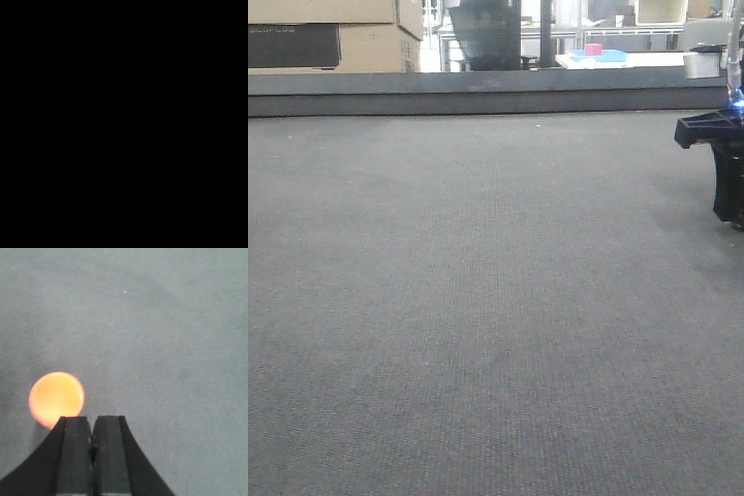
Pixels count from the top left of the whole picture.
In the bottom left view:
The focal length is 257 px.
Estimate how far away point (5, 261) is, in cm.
34.0
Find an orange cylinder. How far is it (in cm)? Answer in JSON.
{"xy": [56, 398], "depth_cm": 21.6}
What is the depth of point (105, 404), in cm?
28.8
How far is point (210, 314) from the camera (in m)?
0.33
